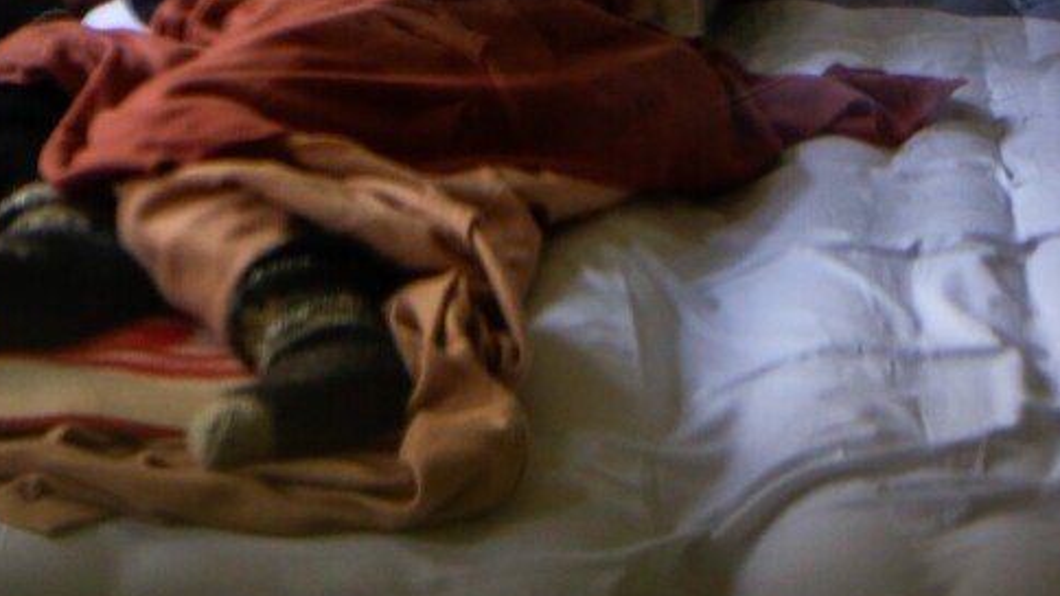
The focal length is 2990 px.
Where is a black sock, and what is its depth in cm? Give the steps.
Location: (307, 358)
Edge pixels: (261, 459), (358, 246)
Size in the image = sqrt((358 - 261)^2 + (459 - 246)^2) = 234 px
True size ≈ 25.3 cm
Distance = focal length * true size / size in the image = 2990 * 25.3 / 234 = 323.3 cm
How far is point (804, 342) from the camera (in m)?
3.317
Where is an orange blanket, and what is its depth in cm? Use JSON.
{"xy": [382, 132], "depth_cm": 339.8}
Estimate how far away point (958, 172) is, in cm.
377.4
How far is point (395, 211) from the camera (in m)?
3.445
